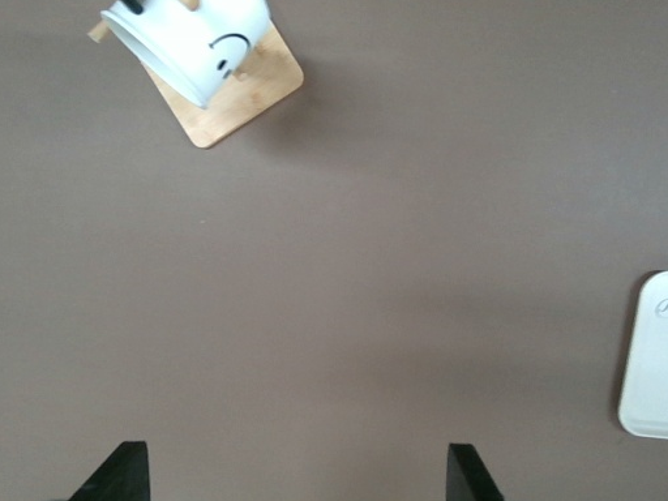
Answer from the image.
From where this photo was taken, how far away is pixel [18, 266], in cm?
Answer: 66.4
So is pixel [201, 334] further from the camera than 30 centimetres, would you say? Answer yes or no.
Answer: yes
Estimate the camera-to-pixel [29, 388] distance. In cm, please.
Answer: 67.6
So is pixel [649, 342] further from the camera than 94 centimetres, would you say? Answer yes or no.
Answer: no
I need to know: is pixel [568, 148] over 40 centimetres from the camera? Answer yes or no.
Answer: yes
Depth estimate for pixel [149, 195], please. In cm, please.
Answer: 65.4
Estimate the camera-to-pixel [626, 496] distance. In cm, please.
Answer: 66.9
